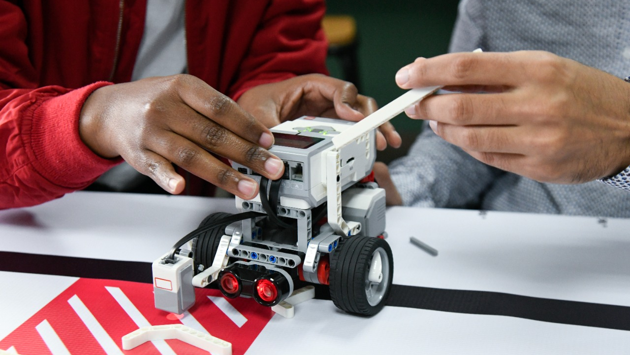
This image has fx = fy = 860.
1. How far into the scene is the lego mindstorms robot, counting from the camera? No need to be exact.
25 in
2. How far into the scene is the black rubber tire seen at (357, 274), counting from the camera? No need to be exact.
23 in
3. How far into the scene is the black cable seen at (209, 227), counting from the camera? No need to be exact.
25 in
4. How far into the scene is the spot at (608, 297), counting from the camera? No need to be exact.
25 in
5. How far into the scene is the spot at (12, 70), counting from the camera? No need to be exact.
29 in
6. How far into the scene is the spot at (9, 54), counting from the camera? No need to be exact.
29 in
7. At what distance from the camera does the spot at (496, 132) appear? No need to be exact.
23 in
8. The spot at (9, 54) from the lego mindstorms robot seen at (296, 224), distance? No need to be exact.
12 in
